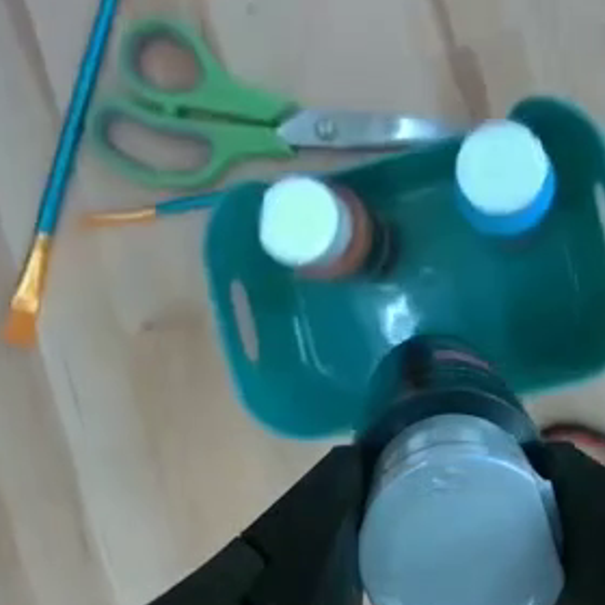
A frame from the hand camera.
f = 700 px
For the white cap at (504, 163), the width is 0.026 m.
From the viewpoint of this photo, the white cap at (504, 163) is 0.207 m away.
